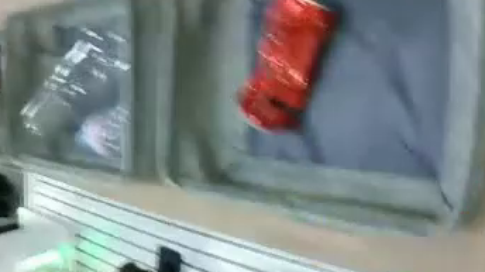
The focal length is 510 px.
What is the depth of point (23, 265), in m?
1.017
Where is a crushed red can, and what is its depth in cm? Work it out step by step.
Position in the image: (299, 23)
Edges: (258, 52), (314, 71)
Span in pixels = √((314 − 258)² + (71 − 52)²) = 59 px
Physical span ≈ 5.2 cm
Distance from the camera = focal length × physical span ÷ span in pixels = 510 × 5.2 ÷ 59 = 44.9 cm
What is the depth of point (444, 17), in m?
0.373
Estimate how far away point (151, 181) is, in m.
0.547
